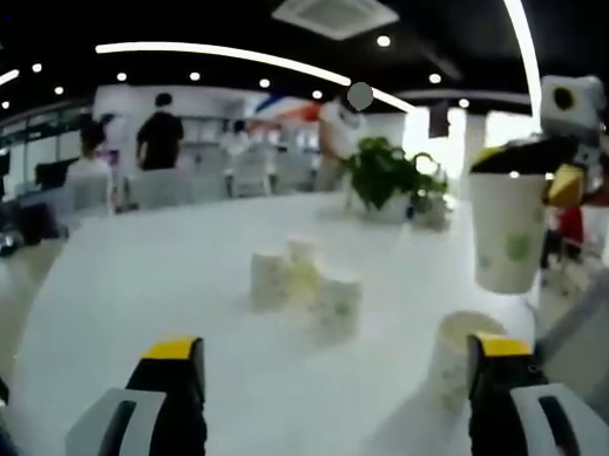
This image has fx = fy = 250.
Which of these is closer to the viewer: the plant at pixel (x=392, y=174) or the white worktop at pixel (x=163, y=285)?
white worktop
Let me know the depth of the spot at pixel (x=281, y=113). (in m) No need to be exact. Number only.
5.31
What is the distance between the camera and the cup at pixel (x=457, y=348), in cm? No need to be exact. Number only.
15
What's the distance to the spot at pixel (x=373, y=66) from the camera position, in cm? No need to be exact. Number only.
370
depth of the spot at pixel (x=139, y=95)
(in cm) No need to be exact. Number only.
355
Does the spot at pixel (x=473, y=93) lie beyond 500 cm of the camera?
no
